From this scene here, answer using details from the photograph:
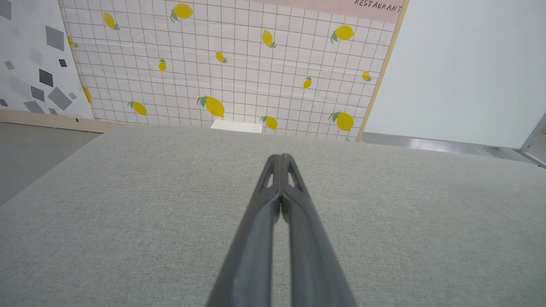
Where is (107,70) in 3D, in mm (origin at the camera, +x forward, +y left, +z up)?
(849, 690, 320)

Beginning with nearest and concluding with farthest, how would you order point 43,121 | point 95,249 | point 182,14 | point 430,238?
point 95,249
point 430,238
point 182,14
point 43,121

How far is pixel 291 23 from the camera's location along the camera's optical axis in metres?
0.757

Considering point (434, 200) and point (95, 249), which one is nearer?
point (95, 249)

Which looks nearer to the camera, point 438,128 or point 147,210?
point 147,210

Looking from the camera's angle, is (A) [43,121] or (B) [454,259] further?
(A) [43,121]

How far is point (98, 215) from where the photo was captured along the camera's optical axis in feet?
0.762

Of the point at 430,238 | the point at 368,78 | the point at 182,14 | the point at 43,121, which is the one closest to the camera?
the point at 430,238

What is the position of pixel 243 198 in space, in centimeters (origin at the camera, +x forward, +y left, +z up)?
(27.4, 3.8, -6.9)

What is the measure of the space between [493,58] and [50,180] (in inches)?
63.99

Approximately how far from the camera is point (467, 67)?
98.4cm

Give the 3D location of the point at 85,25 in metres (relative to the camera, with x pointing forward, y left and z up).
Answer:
(0.754, 0.714, 0.460)

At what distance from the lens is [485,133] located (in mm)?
1178

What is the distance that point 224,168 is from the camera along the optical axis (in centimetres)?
32.3

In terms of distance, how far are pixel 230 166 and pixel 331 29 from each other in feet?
2.301

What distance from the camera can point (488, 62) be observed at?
3.176 feet

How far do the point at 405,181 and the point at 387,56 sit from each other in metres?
0.668

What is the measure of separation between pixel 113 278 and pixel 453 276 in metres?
0.334

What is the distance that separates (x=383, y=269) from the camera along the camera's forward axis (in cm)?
20.9

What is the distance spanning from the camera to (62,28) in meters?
0.752

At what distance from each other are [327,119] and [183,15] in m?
0.708

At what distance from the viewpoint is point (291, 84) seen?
2.873 feet

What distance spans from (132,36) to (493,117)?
184.3 cm
